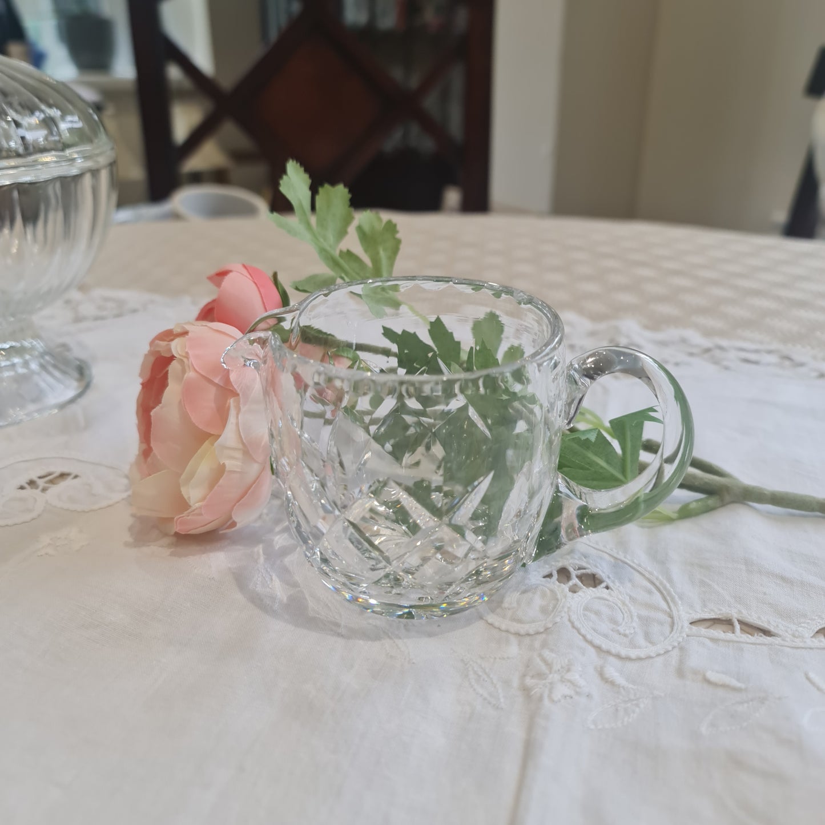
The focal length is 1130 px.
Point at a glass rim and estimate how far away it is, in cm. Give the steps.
Position in the image: (426, 378)
Edges: (272, 337), (562, 329)
Size in the image = √((562 − 272)² + (337 − 329)²) = 290 px
Real size ≈ 6.9 cm
Distance = focal length × real size ÷ size in the image = 1130 × 6.9 ÷ 290 = 26.9 cm
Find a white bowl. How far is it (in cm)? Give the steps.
Position in the image: (217, 202)
Edges: (172, 200), (268, 207)
Size in the image = √((268 − 172)² + (207 − 200)²) = 96 px
Real size ≈ 7.4 cm
Distance = focal length × real size ÷ size in the image = 1130 × 7.4 ÷ 96 = 87.1 cm
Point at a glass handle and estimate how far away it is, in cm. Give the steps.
Position in the image: (656, 474)
Edges: (611, 528), (643, 353)
Size in the image = √((643 − 611)² + (528 − 353)²) = 178 px
Real size ≈ 4.6 cm
Distance = focal length × real size ÷ size in the image = 1130 × 4.6 ÷ 178 = 29.2 cm
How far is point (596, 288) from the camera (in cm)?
53.6
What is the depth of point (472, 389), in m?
0.257
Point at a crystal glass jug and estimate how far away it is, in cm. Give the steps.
Position in the image: (438, 437)
Edges: (224, 361), (685, 466)
Size in the image = √((685 − 224)² + (466 − 361)²) = 473 px
Real size ≈ 11.6 cm
Distance = focal length × real size ÷ size in the image = 1130 × 11.6 ÷ 473 = 27.7 cm
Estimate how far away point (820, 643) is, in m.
0.280
